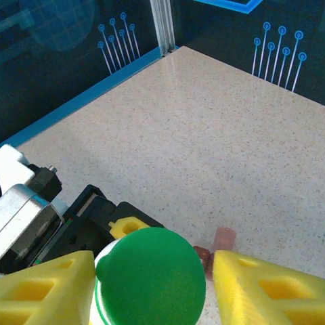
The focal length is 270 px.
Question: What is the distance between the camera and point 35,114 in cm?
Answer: about 71.6 cm

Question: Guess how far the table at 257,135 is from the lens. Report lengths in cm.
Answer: about 55.1 cm

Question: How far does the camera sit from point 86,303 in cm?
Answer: about 8.1 cm

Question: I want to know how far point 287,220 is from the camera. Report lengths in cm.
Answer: about 43.2 cm

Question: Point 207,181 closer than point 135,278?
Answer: no

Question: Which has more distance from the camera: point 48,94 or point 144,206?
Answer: point 48,94

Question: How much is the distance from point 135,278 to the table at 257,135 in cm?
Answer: about 51.7 cm

